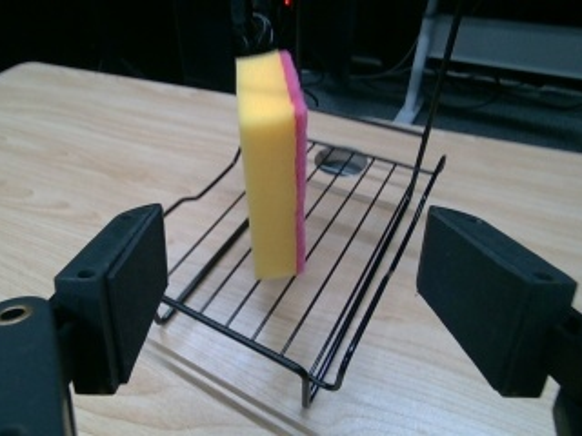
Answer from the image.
1. How much does the yellow-and-pink sponge at x=275, y=164 measure along its longest side? Roughly is fine.
0.13 m
2. What's the grasp width for the yellow-and-pink sponge at x=275, y=164? Roughly is fine.
0.03 m
3. Guess how far the yellow-and-pink sponge at x=275, y=164 is from the lens. Roughly is fine.
0.18 m
